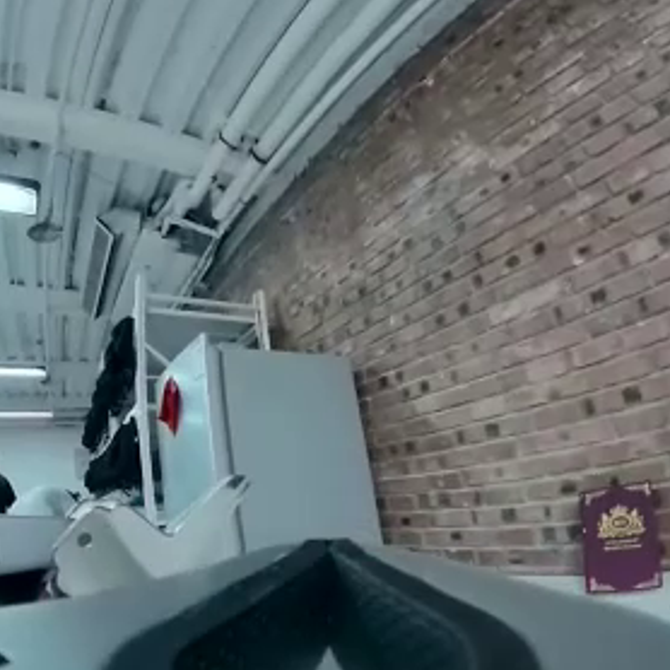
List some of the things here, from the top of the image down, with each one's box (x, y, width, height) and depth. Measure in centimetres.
1. white metal rack: [133, 275, 137, 250], 155.5 cm
2. white cabinet: [152, 335, 229, 222], 102.9 cm
3. white chair: [55, 475, 193, 123], 16.1 cm
4. maroon book: [581, 484, 82, 109], 57.6 cm

